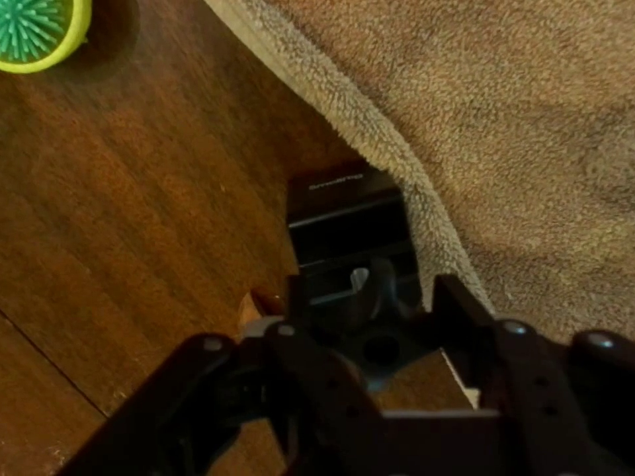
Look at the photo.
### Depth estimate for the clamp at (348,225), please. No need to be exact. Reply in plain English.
The clamp at (348,225) sits about 179 millimeters away.

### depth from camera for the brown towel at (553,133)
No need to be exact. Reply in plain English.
Its depth is about 239 millimeters.

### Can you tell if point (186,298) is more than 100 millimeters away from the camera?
yes

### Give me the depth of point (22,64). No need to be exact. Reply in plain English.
It's 191 millimeters away.

